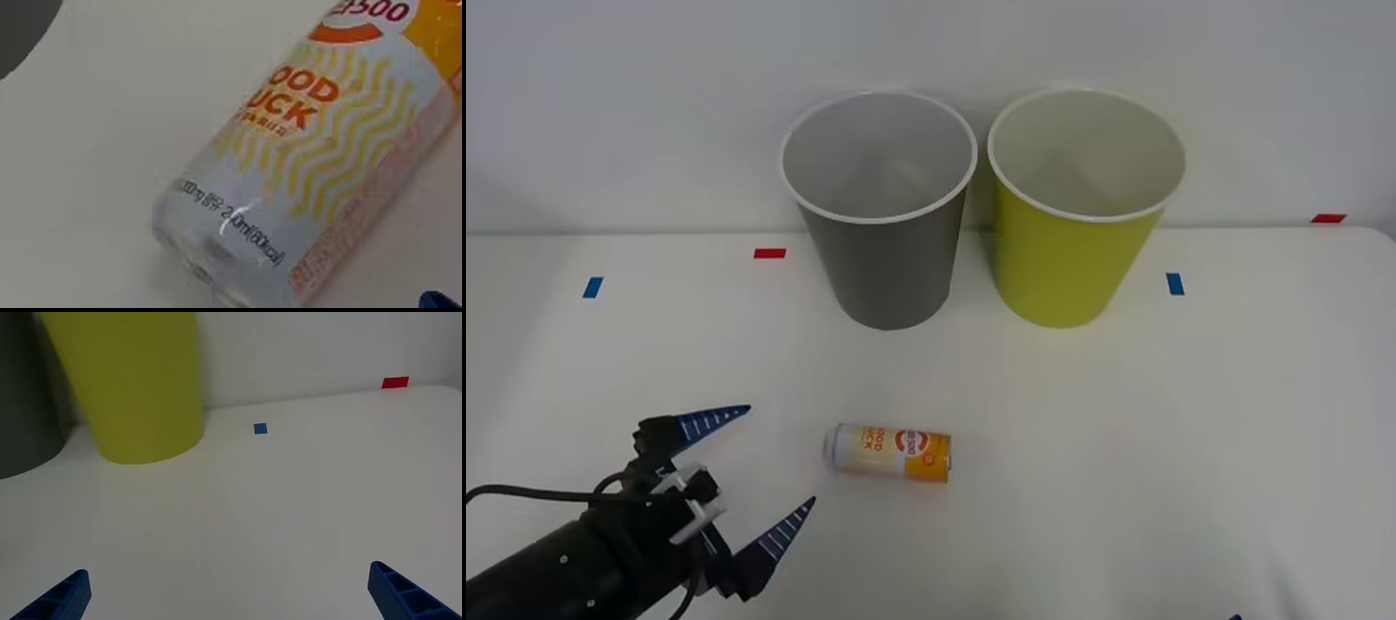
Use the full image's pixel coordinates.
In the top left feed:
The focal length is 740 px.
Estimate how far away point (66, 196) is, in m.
0.30
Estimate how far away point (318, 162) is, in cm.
20.7
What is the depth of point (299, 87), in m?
0.22
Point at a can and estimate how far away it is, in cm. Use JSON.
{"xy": [346, 124], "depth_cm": 21.1}
